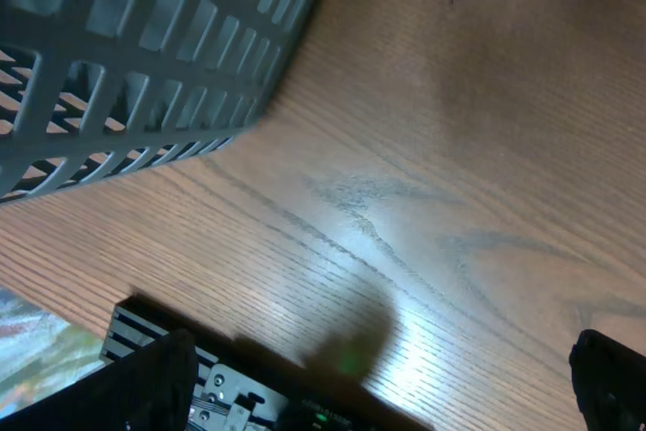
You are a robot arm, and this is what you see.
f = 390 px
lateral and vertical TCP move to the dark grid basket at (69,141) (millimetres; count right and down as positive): (-112, -35)
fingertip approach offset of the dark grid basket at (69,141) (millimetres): 67
